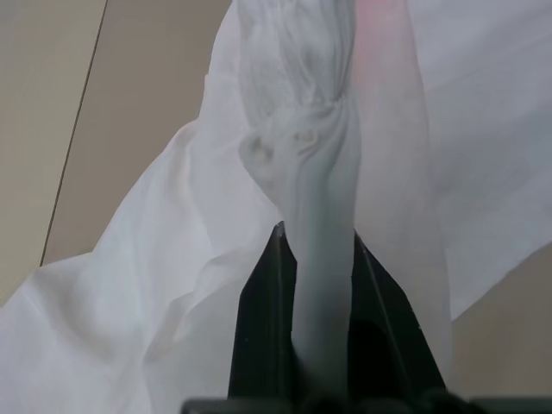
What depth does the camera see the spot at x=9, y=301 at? 22.6 centimetres
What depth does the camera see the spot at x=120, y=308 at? 20.0 centimetres
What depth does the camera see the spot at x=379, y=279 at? 6.9 centimetres
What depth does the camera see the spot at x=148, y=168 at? 21.9 centimetres
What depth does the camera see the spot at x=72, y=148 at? 25.9 centimetres
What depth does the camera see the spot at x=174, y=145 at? 21.2 centimetres
